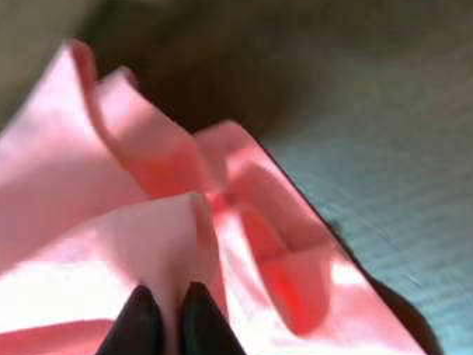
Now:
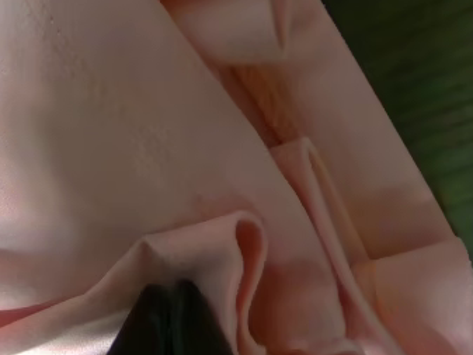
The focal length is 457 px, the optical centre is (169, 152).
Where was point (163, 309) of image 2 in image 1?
on the gripper
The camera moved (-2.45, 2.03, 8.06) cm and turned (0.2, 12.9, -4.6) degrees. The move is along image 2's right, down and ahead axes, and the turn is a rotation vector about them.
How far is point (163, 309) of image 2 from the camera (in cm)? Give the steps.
Same point in image 1: it moves with the camera, so can't triangulate
Depth by eye ≈ 8.2 cm
